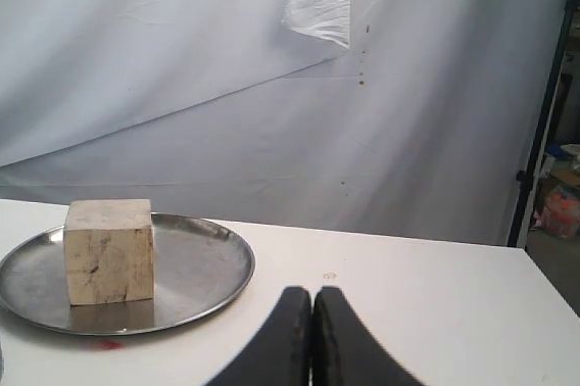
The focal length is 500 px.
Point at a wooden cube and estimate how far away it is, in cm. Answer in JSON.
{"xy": [107, 233], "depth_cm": 47.6}
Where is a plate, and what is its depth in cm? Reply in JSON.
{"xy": [202, 259], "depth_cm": 59.4}
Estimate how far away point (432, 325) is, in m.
0.516
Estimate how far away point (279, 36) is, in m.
1.132
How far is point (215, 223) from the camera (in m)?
0.657
